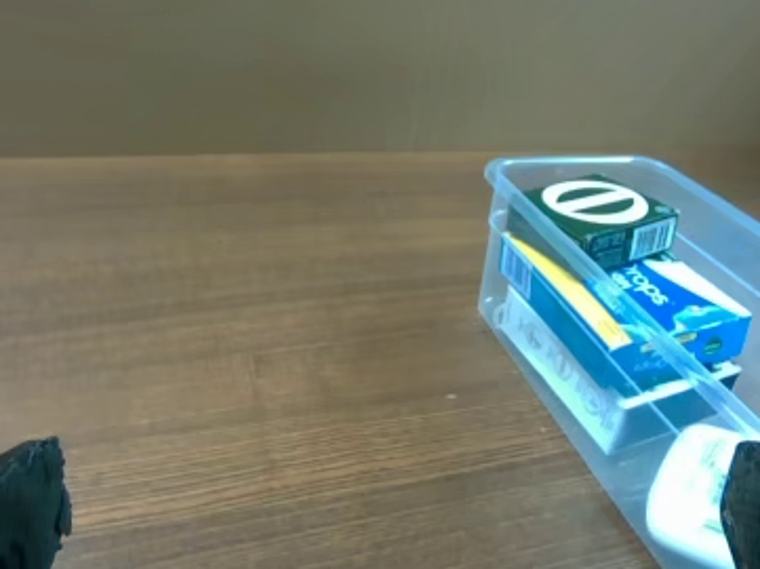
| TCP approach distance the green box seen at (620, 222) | 9.7 in |
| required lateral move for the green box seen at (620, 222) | Right |
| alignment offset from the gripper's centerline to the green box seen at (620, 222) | 4.4 in right; 3.0 in down |
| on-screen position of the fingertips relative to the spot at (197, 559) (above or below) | Above |
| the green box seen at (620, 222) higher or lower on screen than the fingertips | Higher |
